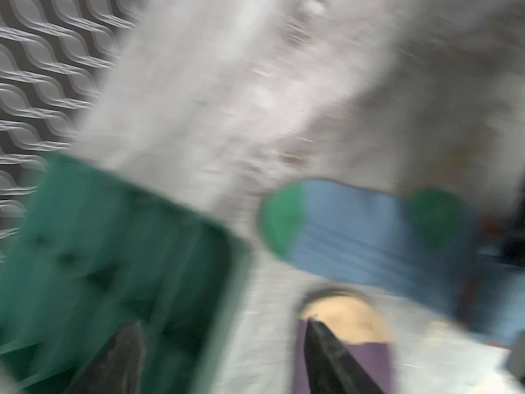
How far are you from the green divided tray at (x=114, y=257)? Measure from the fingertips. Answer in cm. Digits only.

30.2

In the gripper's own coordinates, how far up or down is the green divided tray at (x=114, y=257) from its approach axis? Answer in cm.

down: 15.8

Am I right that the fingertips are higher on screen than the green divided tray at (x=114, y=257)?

no

